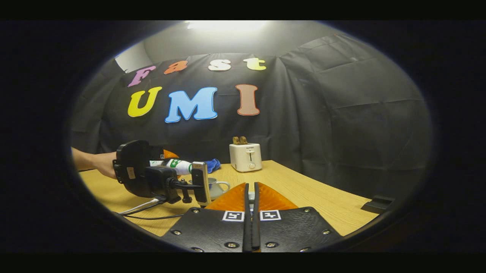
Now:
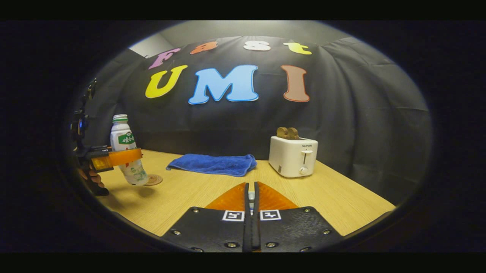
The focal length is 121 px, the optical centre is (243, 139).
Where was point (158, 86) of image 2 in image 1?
[139, 106]
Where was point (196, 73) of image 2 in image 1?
[169, 95]
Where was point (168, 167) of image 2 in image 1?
hidden
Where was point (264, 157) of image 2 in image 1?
[227, 160]
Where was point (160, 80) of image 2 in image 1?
[139, 100]
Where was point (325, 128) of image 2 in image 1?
[274, 134]
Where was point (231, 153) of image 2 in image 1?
[201, 159]
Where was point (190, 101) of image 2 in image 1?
[166, 120]
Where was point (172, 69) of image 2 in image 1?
[149, 90]
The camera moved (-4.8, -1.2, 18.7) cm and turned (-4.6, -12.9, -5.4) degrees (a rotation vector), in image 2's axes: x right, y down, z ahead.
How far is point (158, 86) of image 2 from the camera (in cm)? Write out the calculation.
Match in image 1: (139, 106)
Lens distortion: too large to triangulate
Depth by eye ≈ 59.5 cm
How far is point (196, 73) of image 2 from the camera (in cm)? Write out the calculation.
Match in image 1: (169, 95)
Lens distortion: too large to triangulate
Depth by eye ≈ 59.7 cm
